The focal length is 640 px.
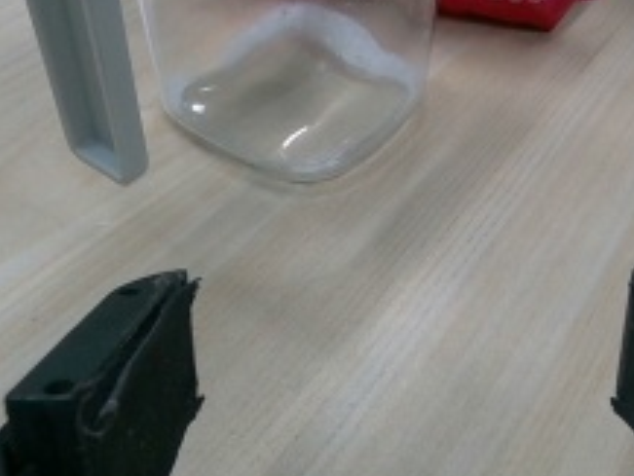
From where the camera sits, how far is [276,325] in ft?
0.508

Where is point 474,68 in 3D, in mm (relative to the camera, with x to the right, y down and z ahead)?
(57, -61, 228)

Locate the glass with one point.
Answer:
[287, 74]

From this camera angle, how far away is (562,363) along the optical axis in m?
0.148

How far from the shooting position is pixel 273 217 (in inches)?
7.04

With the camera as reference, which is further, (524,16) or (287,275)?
(524,16)

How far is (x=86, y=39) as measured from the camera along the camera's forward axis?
12.8 cm

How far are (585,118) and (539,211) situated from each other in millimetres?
51

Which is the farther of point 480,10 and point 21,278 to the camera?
point 480,10

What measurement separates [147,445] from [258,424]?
6.1 centimetres

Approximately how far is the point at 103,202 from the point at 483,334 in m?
0.110

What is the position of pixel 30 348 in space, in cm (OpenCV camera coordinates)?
(-6.6, 2.6, 15.1)

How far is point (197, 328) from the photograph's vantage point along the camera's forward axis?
155 mm

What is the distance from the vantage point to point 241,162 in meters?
0.194

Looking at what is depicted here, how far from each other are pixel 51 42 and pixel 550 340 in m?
0.131

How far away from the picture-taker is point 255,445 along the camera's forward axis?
13.5 centimetres

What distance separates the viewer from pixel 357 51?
0.556ft

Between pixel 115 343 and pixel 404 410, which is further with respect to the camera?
pixel 404 410
